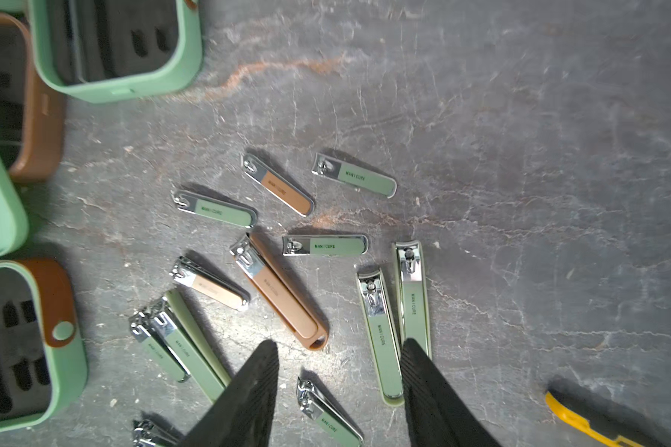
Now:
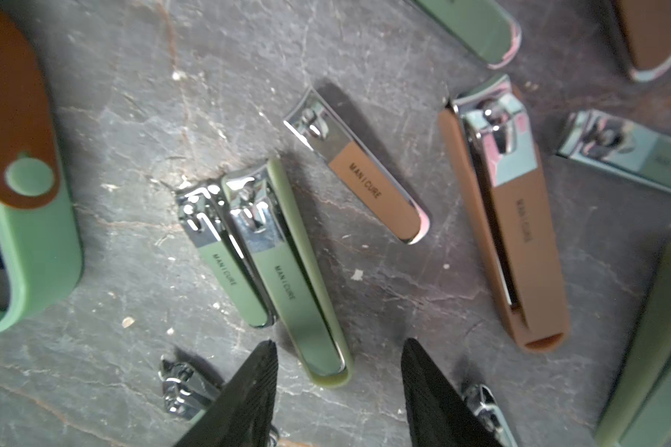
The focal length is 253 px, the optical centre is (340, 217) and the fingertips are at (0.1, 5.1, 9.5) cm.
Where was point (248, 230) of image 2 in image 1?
[159, 326]
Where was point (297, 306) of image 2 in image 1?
[192, 360]
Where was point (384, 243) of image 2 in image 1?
[233, 314]
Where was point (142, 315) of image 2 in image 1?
[121, 395]
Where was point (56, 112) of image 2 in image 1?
[75, 295]
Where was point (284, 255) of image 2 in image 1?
[178, 334]
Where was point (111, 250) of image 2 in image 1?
[102, 359]
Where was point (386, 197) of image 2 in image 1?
[221, 293]
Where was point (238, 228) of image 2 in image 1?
[156, 327]
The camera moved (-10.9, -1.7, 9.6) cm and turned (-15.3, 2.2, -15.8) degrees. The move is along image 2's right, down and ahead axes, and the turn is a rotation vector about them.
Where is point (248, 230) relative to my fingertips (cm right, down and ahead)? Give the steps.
Same point in image 1: (159, 326)
Lens distortion: small
Without the rotation = (159, 326) rotated by (15.3, -2.2, 15.8) degrees = (140, 203)
Parallax in x = 140 - 248 = -108 px
Pixels from centre = 140 - 340 = -200 px
Depth = (focal length * move right - pixels from centre * move ahead) / parallax = (253 * (-10.9) - (-200) * 9.6) / (-108) = (-2757.7 - (-1920)) / (-108) = -837.7 / (-108) = 7.8 cm
Right of the camera = (x - centre x) * depth / focal length = (248 - 340) * 7.8 / 253 = -2.8 cm
Down from the camera = (y - centre y) * depth / focal length = (230 - 217) * 7.8 / 253 = 0.4 cm
Offset = (right, down, depth) - fingertips = (-2.8, 0.4, 7.8) - (0.1, 5.1, 9.5) = (-2.9, -4.7, -1.7) cm
Would closing now pinch that exact spot? no
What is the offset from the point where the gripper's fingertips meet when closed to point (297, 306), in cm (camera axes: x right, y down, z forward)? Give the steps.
Same point in image 1: (192, 360)
Lens distortion: small
Without the rotation = (192, 360) rotated by (15.3, -2.2, 15.8) degrees = (169, 242)
Parallax in x = 169 - 297 = -128 px
Pixels from centre = 169 - 340 = -171 px
Depth = (focal length * move right - pixels from centre * move ahead) / parallax = (253 * (-10.9) - (-171) * 9.6) / (-128) = (-2757.7 - (-1641.6)) / (-128) = -1116.1 / (-128) = 8.7 cm
Right of the camera: about -1.5 cm
Down from the camera: about 2.9 cm
Offset = (right, down, depth) - fingertips = (-1.5, 2.9, 8.7) - (0.1, 5.1, 9.5) = (-1.6, -2.2, -0.8) cm
Would closing now pinch that exact spot? no
